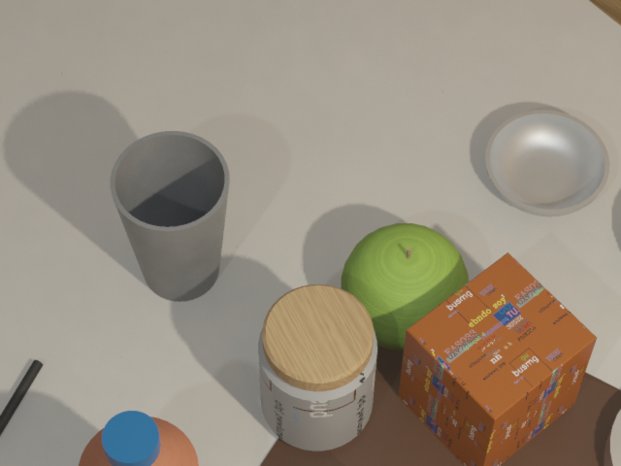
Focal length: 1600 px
### Depth reading at the cup near (171,197), in cm? A rough figure will do.
about 105 centimeters

### Which sits in front relative to the camera, the box near (494,364) or the bowl near (546,162)?
the box

### Which lies at a shorter distance from the camera: the spot at pixel (603,121) or the jar near (317,367)?
the jar near (317,367)

### How far from the camera would you say the spot at pixel (176,148) is, in cm? A rough figure will do.
about 101 centimeters

### In terms of distance from the camera, by what margin does the spot at pixel (508,192) exceed the spot at pixel (425,324), in cm? A rough figure will do.
about 15 centimeters

### Give me the range from the camera to the spot at pixel (620,354). Give it in cm. A rough figure will do.
about 104 centimeters

